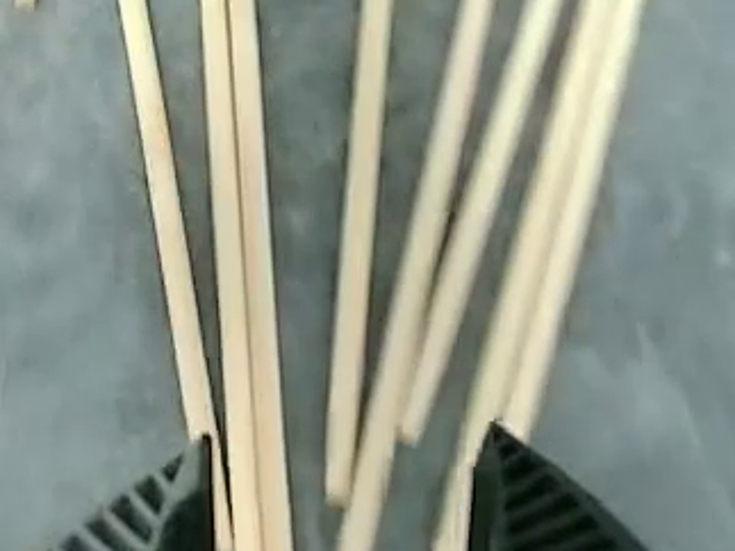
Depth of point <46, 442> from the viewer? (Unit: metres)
0.177 metres
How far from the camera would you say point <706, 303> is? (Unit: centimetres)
17.8 centimetres
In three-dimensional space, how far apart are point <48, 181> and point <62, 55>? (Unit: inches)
0.9 inches
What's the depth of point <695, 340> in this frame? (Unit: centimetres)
17.8 centimetres
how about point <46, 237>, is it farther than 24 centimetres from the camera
no
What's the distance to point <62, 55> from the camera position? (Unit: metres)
0.185 metres
